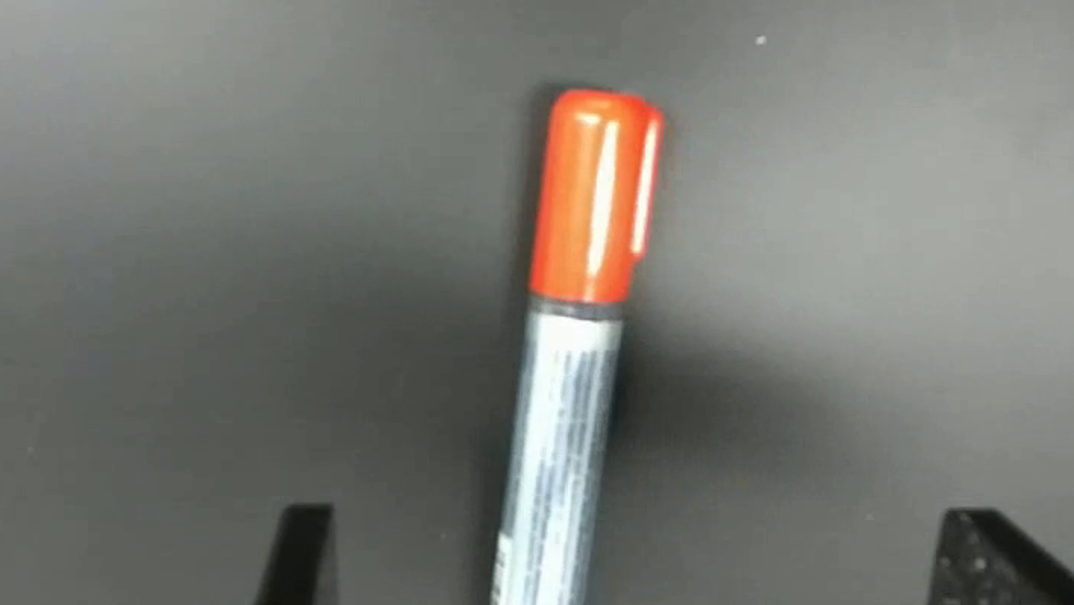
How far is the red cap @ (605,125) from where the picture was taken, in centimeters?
I'd estimate 19.2 centimeters.
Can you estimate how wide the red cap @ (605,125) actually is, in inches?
Looks like 0.8 inches.
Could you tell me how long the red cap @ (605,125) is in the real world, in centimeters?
About 3.7 centimeters.
